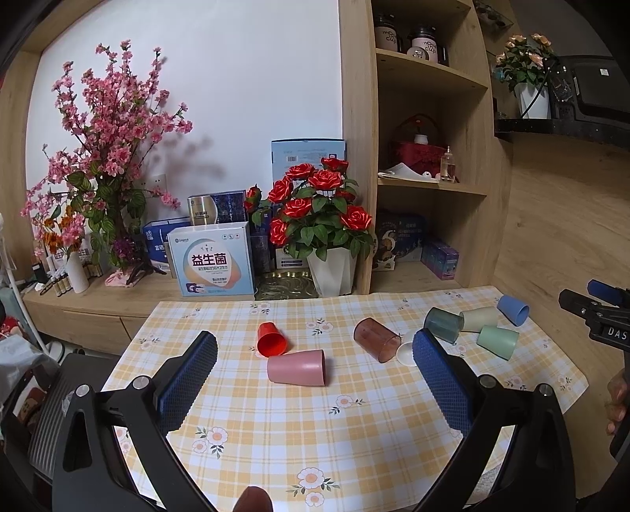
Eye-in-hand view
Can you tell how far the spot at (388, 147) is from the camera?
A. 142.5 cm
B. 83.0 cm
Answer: B.
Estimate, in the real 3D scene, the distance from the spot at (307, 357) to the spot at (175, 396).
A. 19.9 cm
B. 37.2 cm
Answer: B.
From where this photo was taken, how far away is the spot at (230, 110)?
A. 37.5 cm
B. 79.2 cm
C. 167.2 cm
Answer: B.
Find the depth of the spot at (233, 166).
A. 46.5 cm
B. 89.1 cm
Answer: B.
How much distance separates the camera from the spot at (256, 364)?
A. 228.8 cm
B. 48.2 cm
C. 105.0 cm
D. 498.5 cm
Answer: B.
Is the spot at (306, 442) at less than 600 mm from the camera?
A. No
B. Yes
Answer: B.
